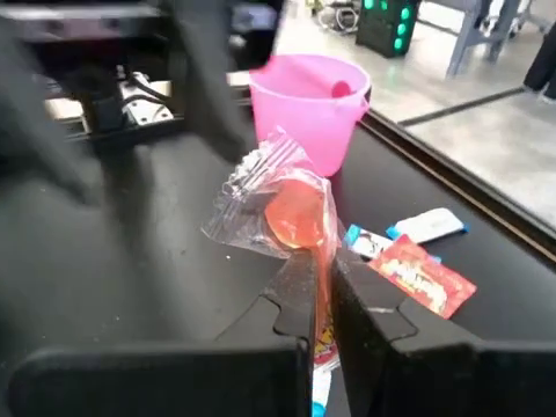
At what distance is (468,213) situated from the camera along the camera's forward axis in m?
0.440

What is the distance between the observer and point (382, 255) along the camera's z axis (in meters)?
0.370

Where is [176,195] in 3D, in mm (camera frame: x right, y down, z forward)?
(-120, -16, 449)

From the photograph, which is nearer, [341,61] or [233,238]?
[233,238]

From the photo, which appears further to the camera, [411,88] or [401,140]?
[411,88]

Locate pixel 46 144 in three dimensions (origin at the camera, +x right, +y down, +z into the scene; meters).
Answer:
(-0.060, -0.017, 0.098)

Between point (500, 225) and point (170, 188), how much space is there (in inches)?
15.38

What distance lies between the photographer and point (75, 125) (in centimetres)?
52.9

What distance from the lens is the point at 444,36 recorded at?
11.348ft

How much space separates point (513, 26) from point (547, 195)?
2917 millimetres

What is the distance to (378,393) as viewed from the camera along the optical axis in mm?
67

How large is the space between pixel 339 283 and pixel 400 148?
1.617ft

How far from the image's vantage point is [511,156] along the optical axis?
2.148 metres

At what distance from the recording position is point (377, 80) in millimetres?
2913

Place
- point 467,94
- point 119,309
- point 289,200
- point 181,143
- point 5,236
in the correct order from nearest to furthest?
point 289,200, point 119,309, point 5,236, point 181,143, point 467,94

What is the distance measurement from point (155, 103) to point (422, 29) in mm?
3612

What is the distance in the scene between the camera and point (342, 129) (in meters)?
0.432

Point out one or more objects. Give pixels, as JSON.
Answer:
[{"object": "clear-wrapped orange candy", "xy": [292, 214]}]
